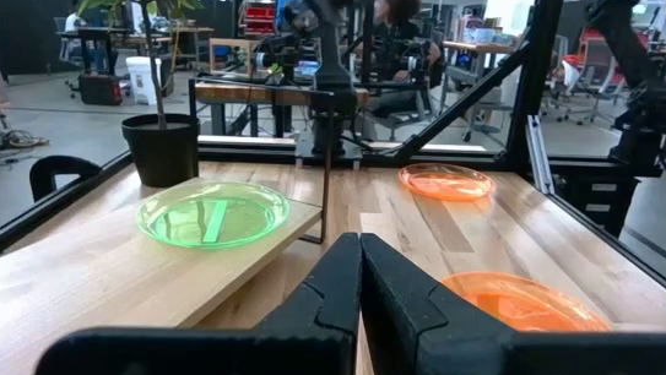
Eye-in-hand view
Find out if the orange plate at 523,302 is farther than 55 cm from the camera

no

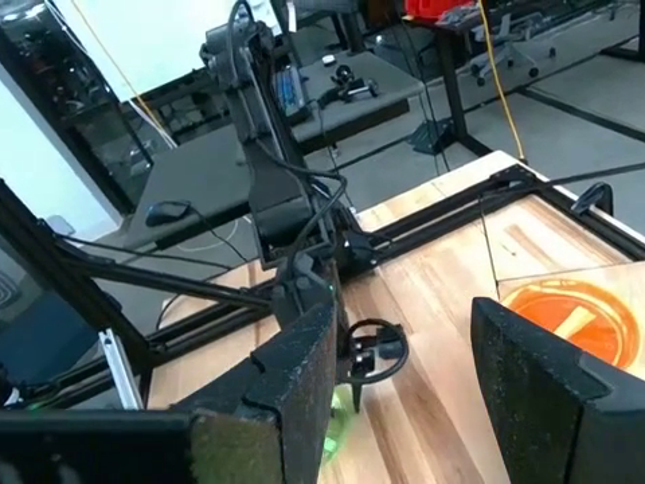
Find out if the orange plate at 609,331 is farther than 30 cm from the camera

yes

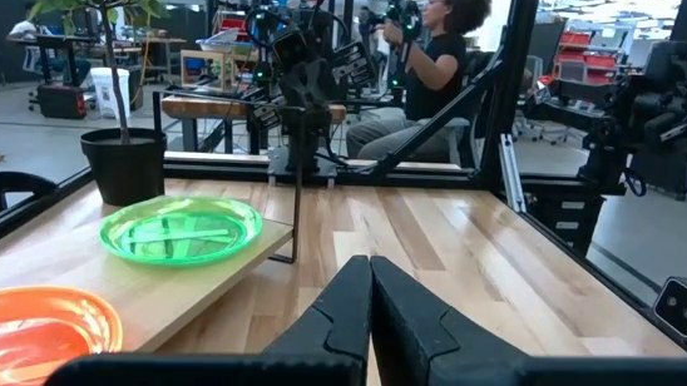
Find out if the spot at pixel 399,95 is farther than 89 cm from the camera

yes

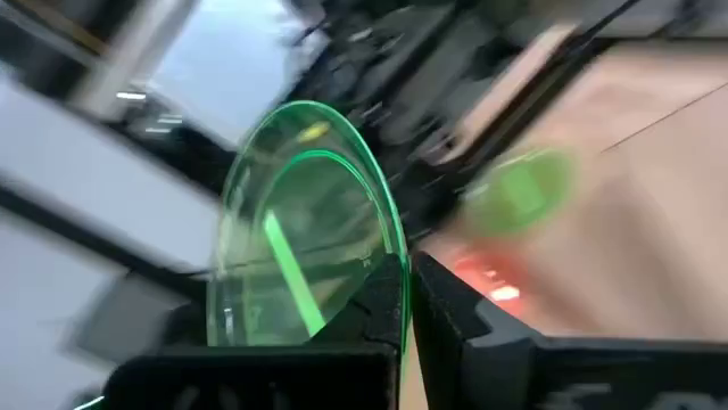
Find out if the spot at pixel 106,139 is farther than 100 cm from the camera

yes

